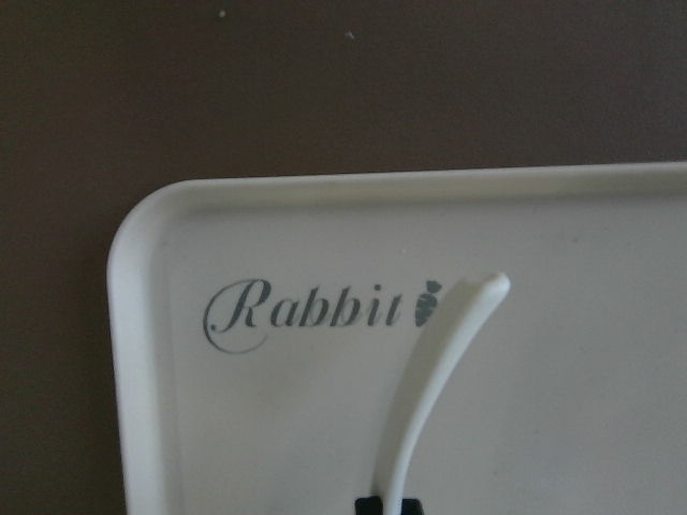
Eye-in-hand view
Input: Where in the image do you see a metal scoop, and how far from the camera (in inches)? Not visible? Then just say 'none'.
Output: none
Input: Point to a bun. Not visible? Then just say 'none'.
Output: none
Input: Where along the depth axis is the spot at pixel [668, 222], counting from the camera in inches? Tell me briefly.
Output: From where the picture was taken, the spot at pixel [668, 222] is about 6.6 in away.
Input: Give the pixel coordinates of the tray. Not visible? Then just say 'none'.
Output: [137, 354]
